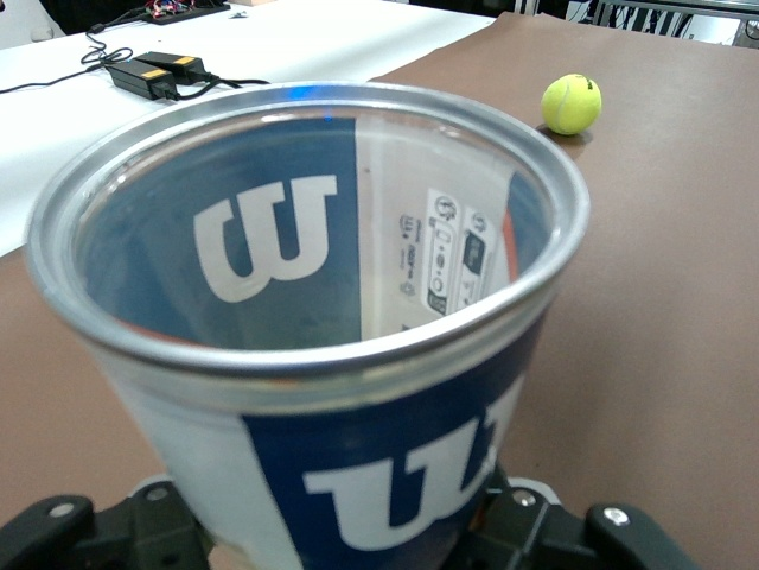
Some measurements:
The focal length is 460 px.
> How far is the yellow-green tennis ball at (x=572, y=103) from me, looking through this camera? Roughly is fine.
Roughly 52cm.
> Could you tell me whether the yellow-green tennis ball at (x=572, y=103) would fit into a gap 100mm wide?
Yes
